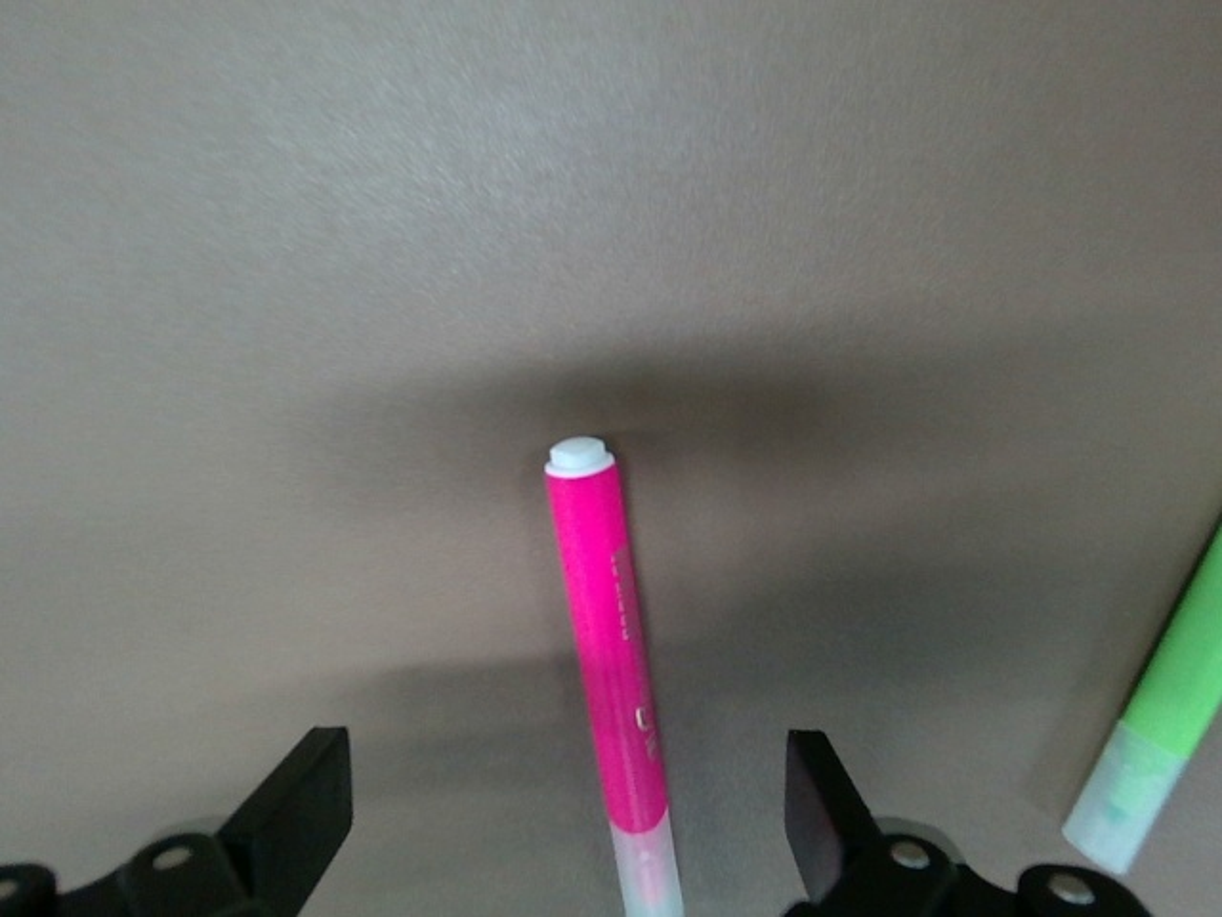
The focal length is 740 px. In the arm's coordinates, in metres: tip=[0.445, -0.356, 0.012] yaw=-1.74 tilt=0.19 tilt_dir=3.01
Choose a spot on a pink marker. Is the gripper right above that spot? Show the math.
Pink marker: pixel (583, 476)
Where the gripper would land: (573, 704)
Gap right in the image ≈ 0.005 m
Gap up in the image ≈ 0.062 m
Image right, in the arm's axes = (cos(yaw), sin(yaw)) = (cos(-1.74), sin(-1.74)) = (-0.168, -0.986)
Image up, in the arm's axes = (-sin(yaw), cos(yaw)) = (0.986, -0.168)
Move = gap right × image right + gap up × image up = 0.005 × (-0.168, -0.986) + 0.062 × (0.986, -0.168) = (0.060, -0.015) m
New position = tip + move = (0.445, -0.356) + (0.060, -0.015) = (0.505, -0.371) m
Distance to move = √(0.060² + (-0.015)²) = 0.062 m
Lined up (within 0.02 m)? 0.062 ≥ 0.02, so no
